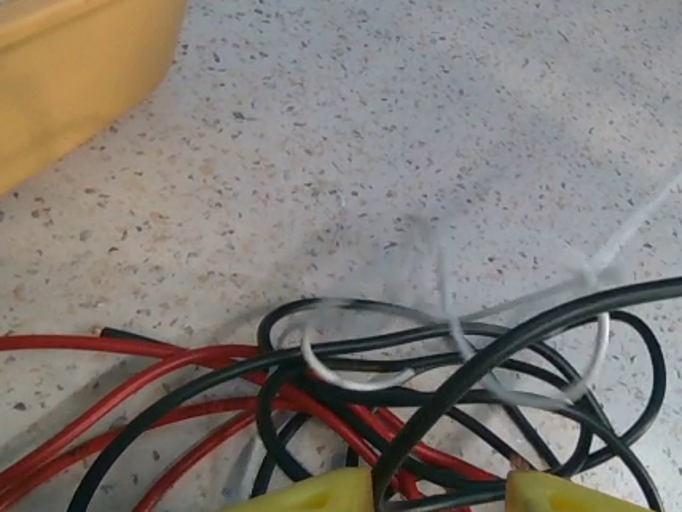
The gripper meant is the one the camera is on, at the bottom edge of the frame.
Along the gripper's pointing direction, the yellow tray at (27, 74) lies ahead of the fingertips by 6 cm.
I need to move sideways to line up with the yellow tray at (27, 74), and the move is 9 cm left.
